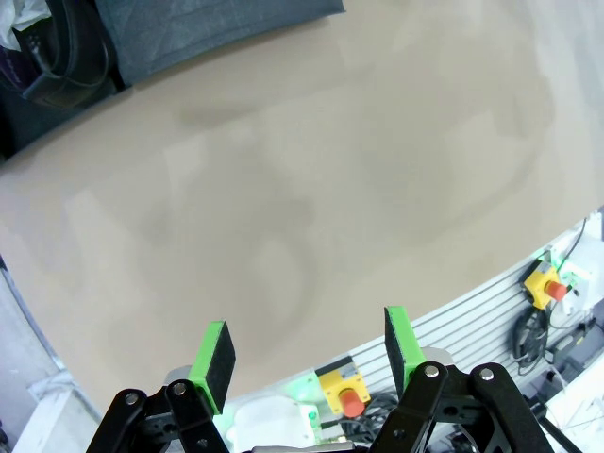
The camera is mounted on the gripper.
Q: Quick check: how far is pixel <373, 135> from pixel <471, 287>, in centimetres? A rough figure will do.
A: 27 centimetres
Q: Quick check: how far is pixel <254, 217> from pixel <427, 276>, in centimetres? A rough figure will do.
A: 24 centimetres
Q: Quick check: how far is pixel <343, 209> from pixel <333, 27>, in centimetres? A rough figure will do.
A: 21 centimetres
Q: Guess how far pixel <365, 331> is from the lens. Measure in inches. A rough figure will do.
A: 17 inches
